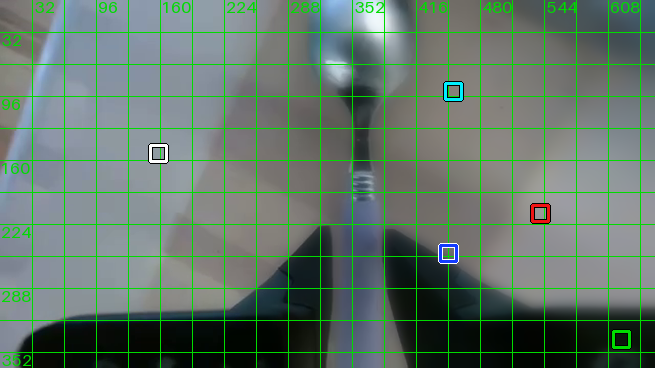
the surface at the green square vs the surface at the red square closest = the surface at the green square
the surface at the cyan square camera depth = 5 inches
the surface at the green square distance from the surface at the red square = 4 inches
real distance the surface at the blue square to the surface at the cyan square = 2 inches
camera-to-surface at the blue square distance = 5 inches
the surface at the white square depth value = 5 inches
